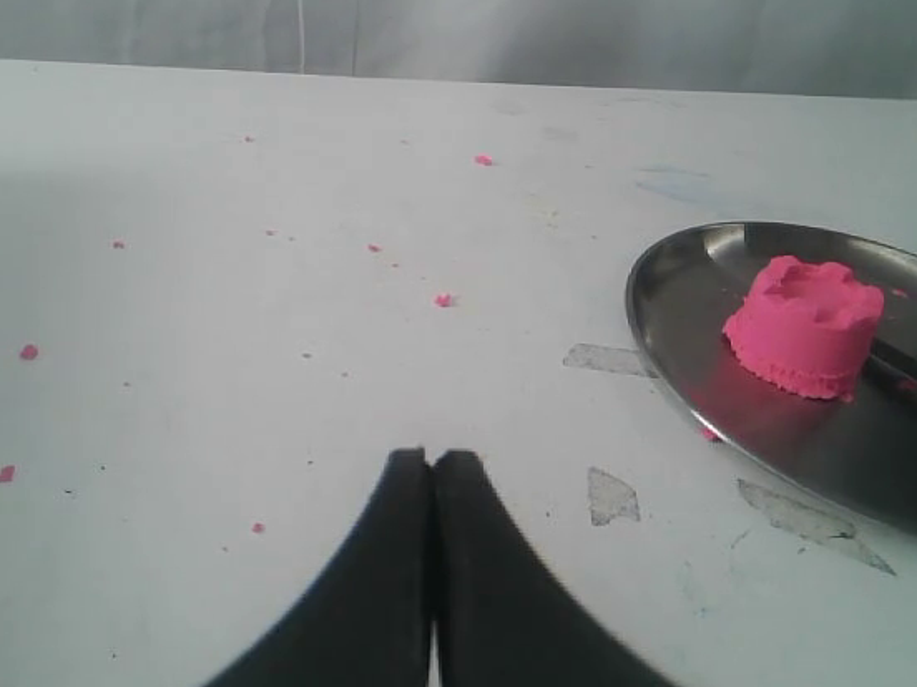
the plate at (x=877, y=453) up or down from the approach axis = down
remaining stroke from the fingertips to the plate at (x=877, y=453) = 23 centimetres
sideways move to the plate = right by 21 centimetres
